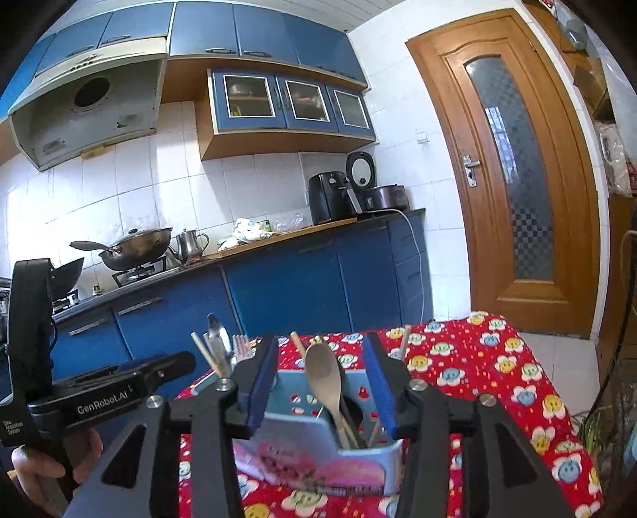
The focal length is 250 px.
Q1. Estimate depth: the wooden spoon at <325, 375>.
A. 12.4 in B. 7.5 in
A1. B

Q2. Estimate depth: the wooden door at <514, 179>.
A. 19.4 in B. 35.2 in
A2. B

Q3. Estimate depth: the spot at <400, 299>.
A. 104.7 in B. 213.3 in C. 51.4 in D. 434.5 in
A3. C

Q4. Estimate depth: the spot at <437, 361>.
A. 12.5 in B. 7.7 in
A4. A

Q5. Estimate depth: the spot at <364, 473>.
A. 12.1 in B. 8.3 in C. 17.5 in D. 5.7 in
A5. D

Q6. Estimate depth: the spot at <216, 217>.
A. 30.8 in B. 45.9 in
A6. B

